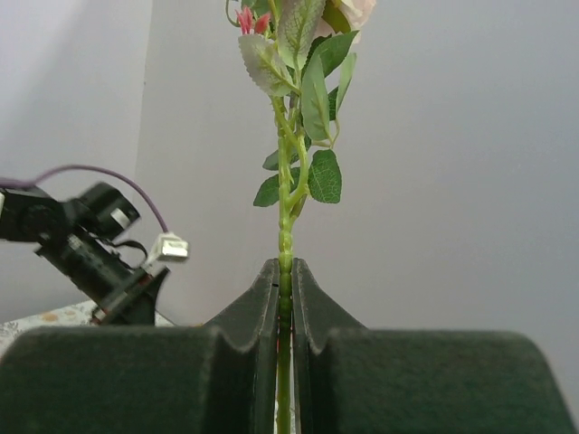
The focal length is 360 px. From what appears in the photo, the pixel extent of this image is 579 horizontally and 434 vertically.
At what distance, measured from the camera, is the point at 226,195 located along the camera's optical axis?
0.722m

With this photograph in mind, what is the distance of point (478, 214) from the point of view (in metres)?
0.471

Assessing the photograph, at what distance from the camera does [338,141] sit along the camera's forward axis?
57.8 cm

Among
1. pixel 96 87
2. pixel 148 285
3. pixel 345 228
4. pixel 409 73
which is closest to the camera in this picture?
pixel 148 285

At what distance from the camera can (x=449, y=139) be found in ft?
1.588

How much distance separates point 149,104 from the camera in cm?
82.5

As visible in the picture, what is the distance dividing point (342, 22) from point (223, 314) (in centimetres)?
14.3

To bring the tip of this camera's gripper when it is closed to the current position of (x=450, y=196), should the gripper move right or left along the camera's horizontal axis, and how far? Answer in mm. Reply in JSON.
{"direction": "right", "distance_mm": 223}

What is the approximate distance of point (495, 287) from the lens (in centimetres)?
46.5

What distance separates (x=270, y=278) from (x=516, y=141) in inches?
17.75

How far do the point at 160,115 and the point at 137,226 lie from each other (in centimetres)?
28.6

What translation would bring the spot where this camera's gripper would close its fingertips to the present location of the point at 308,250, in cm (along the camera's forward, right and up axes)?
(47.4, 3.5, -3.3)

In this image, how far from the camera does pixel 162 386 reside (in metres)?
0.031

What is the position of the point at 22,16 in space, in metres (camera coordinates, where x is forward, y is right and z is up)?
(0.619, -0.470, 0.359)

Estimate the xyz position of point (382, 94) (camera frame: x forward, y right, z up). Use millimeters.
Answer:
(531, 139, 190)

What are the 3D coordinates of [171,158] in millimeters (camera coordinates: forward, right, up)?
(802, -268, 141)

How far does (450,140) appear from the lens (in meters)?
0.483

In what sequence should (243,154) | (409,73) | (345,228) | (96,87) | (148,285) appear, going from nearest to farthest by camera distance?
(148,285)
(409,73)
(345,228)
(243,154)
(96,87)

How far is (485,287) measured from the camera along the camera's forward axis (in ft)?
1.549

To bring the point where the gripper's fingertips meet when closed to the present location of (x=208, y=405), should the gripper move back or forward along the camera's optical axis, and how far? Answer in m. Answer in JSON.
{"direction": "back", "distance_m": 0.116}

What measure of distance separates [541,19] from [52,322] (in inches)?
37.92

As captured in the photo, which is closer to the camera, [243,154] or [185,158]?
[243,154]

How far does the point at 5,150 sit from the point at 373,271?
27.54 inches

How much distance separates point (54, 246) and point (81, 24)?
0.520 m

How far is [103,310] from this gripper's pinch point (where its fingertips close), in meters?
0.356

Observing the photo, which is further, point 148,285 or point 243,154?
point 243,154

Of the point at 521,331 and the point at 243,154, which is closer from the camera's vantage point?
the point at 521,331
